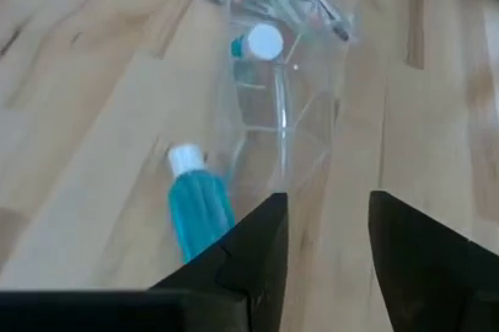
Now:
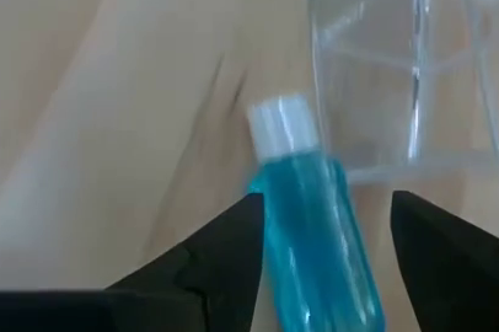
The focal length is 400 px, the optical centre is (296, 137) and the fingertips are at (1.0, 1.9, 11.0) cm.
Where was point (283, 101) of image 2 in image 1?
[185, 147]
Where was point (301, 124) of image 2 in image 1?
[195, 157]
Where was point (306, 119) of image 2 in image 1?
[197, 155]
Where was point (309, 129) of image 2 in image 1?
[198, 159]
